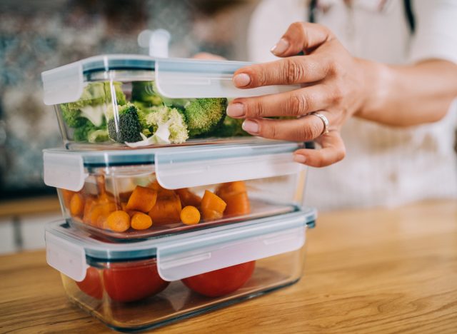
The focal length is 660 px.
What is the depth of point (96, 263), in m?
0.48
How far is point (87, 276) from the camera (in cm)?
49.5
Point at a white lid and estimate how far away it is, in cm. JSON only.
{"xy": [183, 246], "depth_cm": 48.9}
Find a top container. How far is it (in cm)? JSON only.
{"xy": [146, 102], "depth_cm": 48.7}
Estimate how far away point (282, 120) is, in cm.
55.2
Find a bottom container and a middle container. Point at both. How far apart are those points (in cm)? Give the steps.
Bottom container: at (178, 269), depth ≈ 49.1 cm
Middle container: at (174, 185), depth ≈ 48.8 cm
Difference across the image ≈ 6.2 cm
Depth difference = 49.1 − 48.8 = 0.3 cm
Distance = √(difference across the image² + depth difference²) = √(6.2² + 0.3²) = 6.2 cm
